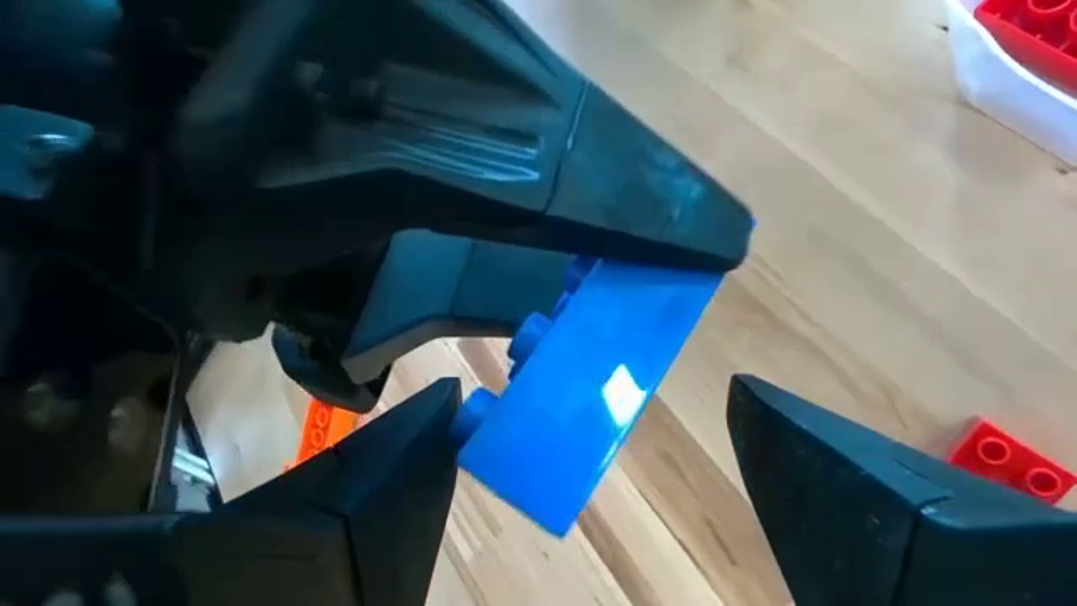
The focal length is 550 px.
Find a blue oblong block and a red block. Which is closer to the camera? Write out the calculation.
Blue oblong block: at (547, 438), depth ~ 8.4 cm
Red block: at (988, 455), depth ~ 20.8 cm
Depths: 8.4 < 20.8
Answer: blue oblong block
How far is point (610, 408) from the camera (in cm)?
8.4
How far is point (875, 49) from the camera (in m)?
0.25
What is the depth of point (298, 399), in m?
0.46
